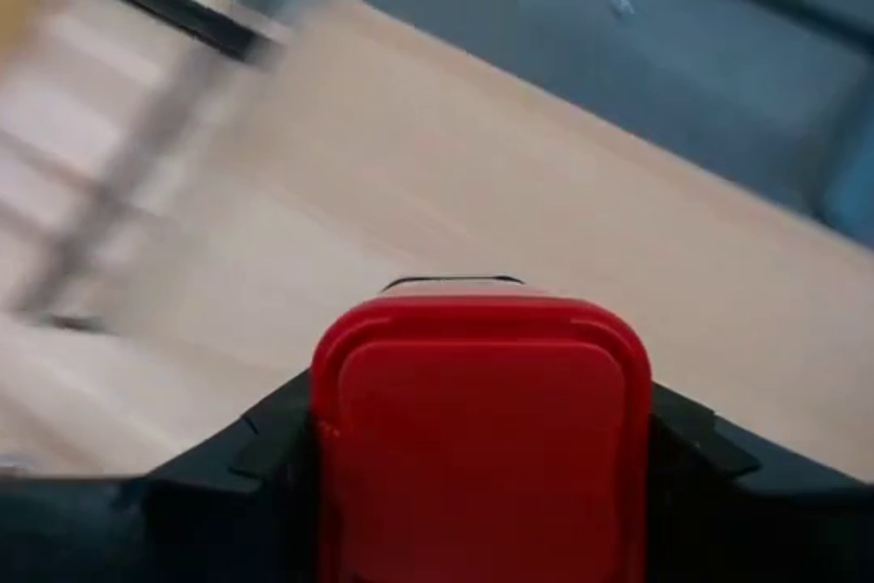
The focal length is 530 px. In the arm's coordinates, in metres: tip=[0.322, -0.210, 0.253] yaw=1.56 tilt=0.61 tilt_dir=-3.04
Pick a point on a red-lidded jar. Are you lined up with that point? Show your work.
Red-lidded jar: pixel (479, 425)
Going straight down, the gripper lands at: (463, 380)
Offset right in the picture ~ 0.001 m
Offset up in the picture ~ -0.009 m
Picture right, in the arm's axes = (cos(yaw), sin(yaw)) = (cos(1.56), sin(1.56)) = (0.011, 1.000)
Picture up, in the arm's axes = (-sin(yaw), cos(yaw)) = (-1.000, 0.011)
Move = offset right * picture right + offset up * picture up = 0.001 * (0.011, 1.000) + (-0.009) * (-1.000, 0.011) = (0.009, 0.001) m
Goal = tip + move = (0.322, -0.210) + (0.009, 0.001) = (0.331, -0.209) m
Distance to move = sqrt(0.009**2 + 0.001**2) = 0.009 m
Lined up (within 0.02 m)? 0.009 < 0.02, so yes
